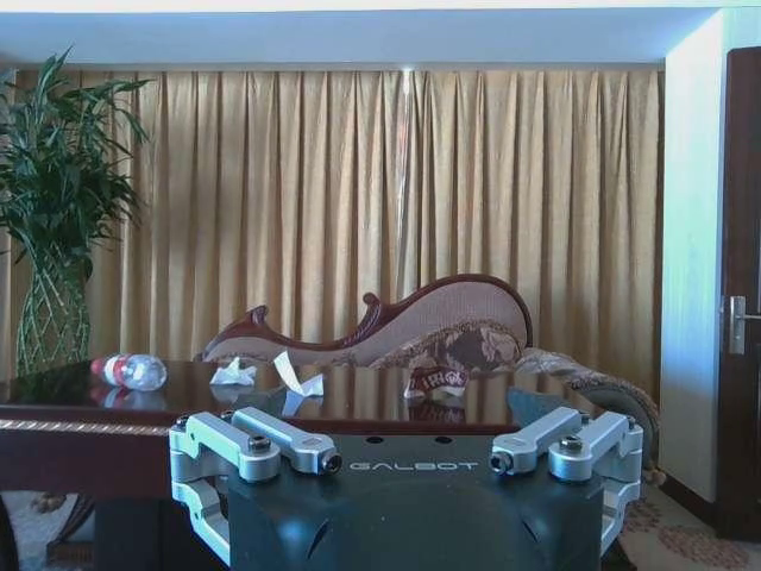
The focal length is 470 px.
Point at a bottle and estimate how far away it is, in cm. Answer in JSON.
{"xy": [133, 371], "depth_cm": 88.4}
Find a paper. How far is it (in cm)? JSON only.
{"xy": [228, 375], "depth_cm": 94.4}
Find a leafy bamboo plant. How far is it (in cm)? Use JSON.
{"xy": [64, 190], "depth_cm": 222.8}
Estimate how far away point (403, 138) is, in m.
2.887
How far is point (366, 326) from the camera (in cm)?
237.4
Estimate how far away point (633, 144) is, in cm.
286.4
